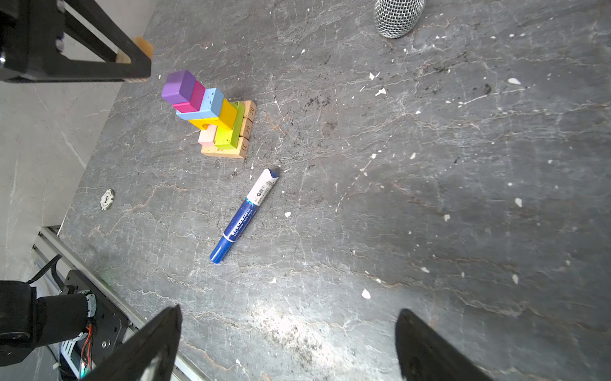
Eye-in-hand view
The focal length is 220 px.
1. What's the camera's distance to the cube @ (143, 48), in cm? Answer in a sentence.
The distance from the camera to the cube @ (143, 48) is 18.2 cm.
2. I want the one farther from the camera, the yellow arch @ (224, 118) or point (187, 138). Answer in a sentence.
As for the yellow arch @ (224, 118) and point (187, 138), the farther away is point (187, 138).
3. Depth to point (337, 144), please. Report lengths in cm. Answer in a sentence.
From the lens, point (337, 144) is about 26.1 cm away.
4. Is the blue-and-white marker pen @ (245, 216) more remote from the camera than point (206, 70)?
nope
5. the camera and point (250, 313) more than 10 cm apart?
yep
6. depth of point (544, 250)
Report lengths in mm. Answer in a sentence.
The distance from the camera to point (544, 250) is 180 mm.
